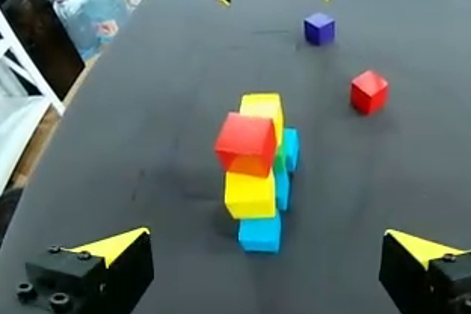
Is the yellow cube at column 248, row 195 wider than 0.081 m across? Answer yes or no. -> no
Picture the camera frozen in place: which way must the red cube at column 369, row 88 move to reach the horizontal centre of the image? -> left
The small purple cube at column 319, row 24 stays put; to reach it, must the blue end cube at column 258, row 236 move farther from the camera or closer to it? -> farther
